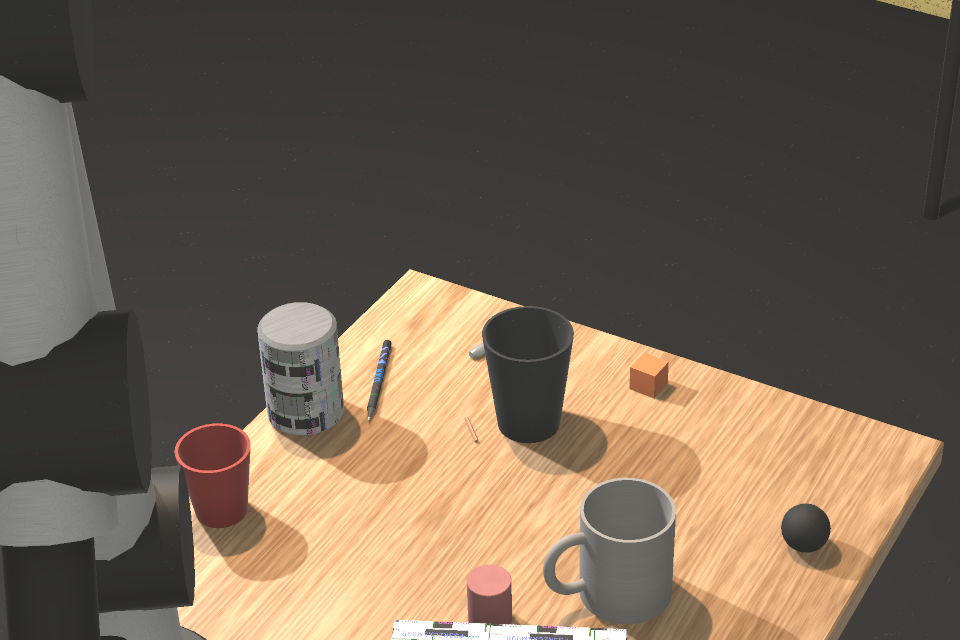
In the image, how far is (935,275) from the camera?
3.247 meters

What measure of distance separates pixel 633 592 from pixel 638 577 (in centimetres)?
1.7

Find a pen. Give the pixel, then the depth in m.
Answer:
(378, 378), 1.868 m

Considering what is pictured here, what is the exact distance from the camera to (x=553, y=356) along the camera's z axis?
68.00 inches

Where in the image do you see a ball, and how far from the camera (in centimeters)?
(805,528), 164.3 centimeters

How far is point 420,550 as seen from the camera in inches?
66.29

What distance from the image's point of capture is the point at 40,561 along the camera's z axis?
1074 mm

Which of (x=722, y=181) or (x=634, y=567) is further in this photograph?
(x=722, y=181)

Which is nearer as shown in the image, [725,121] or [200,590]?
[200,590]

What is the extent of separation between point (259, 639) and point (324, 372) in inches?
11.13

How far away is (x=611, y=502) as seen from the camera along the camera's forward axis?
5.326 ft

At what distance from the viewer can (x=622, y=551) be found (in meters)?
1.556

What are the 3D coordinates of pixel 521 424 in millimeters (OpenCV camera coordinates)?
(39, 98, 1780)

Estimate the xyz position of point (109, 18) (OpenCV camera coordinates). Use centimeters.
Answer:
(-79.5, -64.7, 407.4)

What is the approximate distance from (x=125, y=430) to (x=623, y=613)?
0.666 meters

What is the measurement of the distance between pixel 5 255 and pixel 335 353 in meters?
0.758

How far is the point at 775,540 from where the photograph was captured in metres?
1.683

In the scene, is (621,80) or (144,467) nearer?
(144,467)

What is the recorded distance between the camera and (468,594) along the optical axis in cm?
158.7
